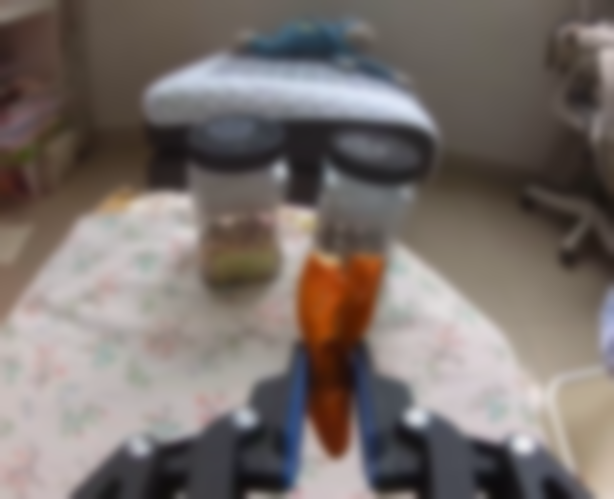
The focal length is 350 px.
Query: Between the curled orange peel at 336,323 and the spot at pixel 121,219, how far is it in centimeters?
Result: I'd say 42.8 cm.
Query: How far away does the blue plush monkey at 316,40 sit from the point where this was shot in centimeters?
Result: About 76.3 cm from the camera.
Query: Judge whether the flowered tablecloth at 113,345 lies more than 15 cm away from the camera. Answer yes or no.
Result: Yes
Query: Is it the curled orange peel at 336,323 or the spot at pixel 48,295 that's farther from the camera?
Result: I'd go with the spot at pixel 48,295.
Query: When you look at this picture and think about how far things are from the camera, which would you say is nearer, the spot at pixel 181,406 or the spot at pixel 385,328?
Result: The spot at pixel 181,406 is closest.
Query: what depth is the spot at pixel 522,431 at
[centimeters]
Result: The spot at pixel 522,431 sits about 26.5 cm away.
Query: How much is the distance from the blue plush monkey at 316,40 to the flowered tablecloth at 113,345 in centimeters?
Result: roughly 80.4 cm
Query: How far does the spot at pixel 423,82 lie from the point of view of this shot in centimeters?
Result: About 107.2 cm from the camera.
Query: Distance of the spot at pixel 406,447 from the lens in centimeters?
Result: Roughly 6.8 cm from the viewpoint.
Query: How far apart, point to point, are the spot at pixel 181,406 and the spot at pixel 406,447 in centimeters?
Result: It comes to 26.0 cm.
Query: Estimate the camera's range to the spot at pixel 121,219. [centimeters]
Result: About 43.5 cm from the camera.
